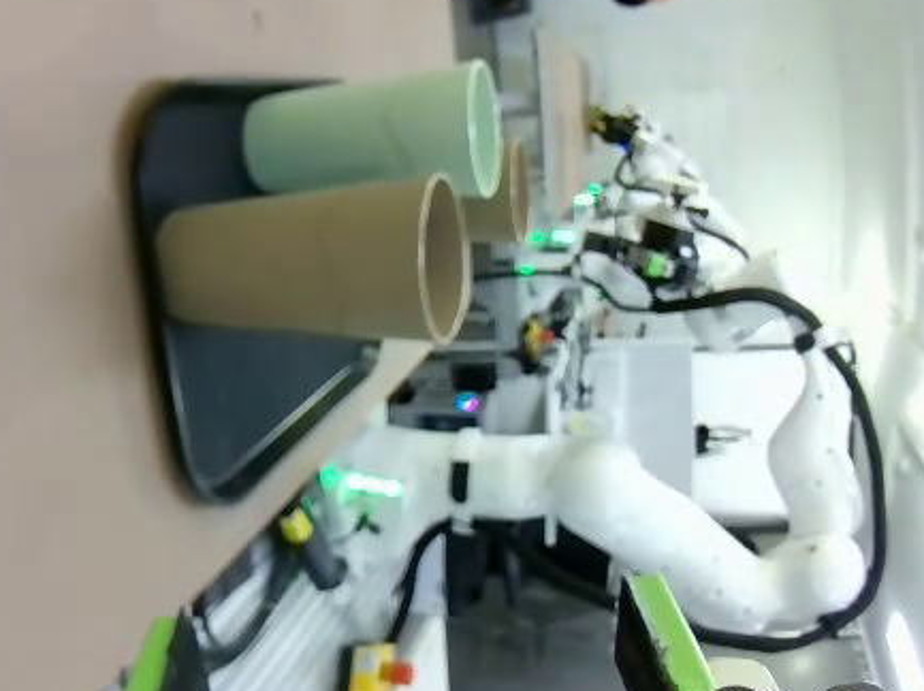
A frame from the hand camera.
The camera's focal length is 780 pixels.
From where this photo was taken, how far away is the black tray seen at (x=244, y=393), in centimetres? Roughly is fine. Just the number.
52
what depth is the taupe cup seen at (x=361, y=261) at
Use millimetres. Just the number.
364
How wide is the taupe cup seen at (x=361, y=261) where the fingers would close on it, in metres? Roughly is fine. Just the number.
0.07
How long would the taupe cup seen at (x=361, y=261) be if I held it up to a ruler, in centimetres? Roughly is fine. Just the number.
17
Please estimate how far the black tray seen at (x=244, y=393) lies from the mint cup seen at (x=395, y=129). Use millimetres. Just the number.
200
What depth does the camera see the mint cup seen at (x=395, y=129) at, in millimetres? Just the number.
460
